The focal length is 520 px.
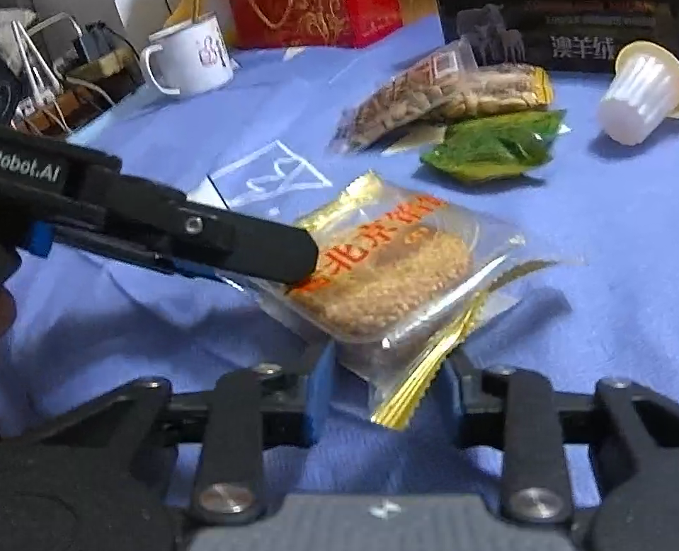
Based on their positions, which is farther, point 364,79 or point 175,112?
point 175,112

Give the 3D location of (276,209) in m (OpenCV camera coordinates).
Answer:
(-0.035, -0.036, 0.287)

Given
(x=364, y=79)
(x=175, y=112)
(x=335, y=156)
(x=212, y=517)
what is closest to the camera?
(x=212, y=517)

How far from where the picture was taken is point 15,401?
220 millimetres

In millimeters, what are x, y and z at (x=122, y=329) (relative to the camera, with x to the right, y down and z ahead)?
(-107, 28, 241)

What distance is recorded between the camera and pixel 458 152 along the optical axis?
25.3cm

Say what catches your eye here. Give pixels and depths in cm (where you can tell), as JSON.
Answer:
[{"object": "white mug", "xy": [190, 55], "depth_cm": 54.9}, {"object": "black box", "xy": [566, 13], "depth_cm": 31.0}, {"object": "clear-wrapped sesame cake packet", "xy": [396, 278]}, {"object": "white jelly cup", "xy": [643, 101], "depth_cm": 21.4}, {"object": "green packet", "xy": [498, 147], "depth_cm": 24.2}]

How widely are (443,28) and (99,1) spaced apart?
2.405 ft

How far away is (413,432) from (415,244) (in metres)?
0.059

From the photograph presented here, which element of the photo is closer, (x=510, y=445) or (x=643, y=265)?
(x=510, y=445)

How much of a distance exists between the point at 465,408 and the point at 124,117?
24.75 inches

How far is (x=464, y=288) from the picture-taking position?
0.455 ft

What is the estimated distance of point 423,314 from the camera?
137 millimetres

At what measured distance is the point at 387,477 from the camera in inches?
5.54

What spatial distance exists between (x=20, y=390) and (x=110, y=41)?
791 mm

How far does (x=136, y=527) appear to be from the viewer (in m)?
0.052

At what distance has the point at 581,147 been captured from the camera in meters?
0.242

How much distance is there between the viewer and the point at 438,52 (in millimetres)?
328
